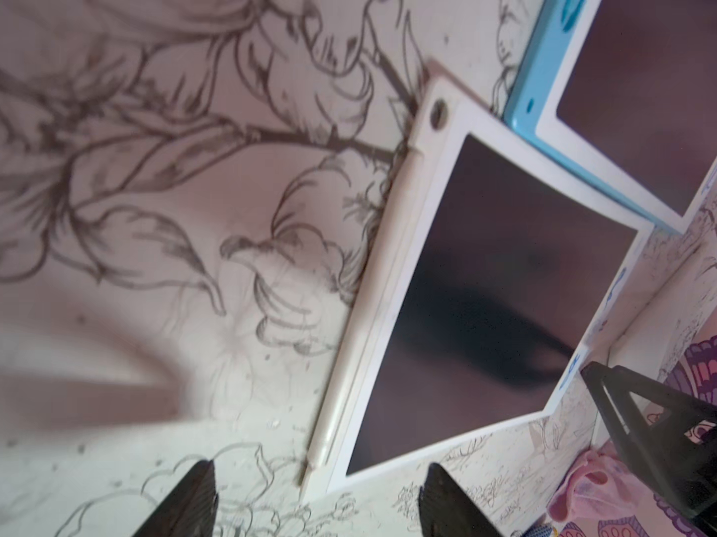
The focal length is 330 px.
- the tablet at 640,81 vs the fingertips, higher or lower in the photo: higher
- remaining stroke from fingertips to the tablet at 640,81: 115 millimetres
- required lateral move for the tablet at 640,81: right
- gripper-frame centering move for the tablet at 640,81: right 147 millimetres, up 99 millimetres
